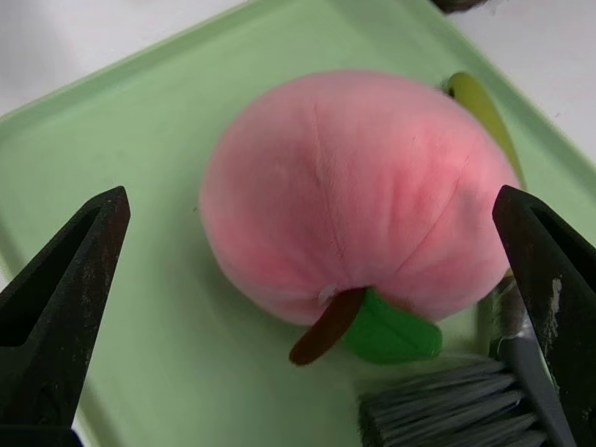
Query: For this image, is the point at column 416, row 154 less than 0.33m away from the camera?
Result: yes
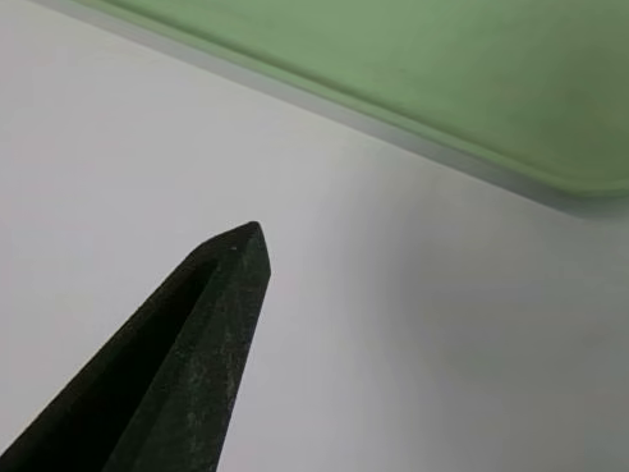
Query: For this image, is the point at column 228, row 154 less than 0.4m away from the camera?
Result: yes
